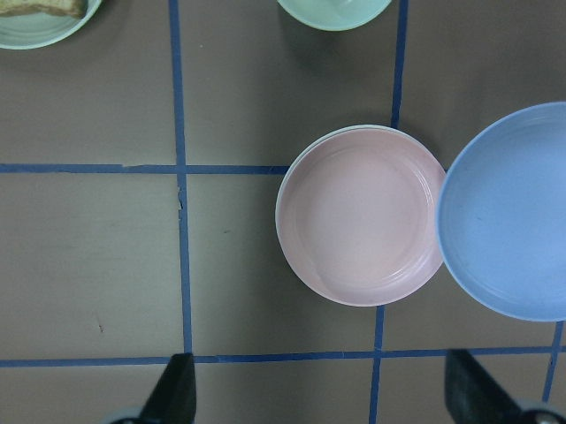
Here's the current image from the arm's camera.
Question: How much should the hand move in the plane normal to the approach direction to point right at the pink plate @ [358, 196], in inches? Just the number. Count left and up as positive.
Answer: [-3.0, 1.7]

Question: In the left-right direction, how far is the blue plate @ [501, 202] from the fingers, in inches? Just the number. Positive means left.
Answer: -8.8

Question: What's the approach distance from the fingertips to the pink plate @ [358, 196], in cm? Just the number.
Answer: 33.7

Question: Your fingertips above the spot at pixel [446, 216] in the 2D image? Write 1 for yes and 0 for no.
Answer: 0

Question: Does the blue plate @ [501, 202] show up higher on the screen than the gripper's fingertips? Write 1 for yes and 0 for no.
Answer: 1

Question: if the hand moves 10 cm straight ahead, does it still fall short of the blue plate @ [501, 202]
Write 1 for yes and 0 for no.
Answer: 1

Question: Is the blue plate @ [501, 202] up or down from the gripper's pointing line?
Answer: up

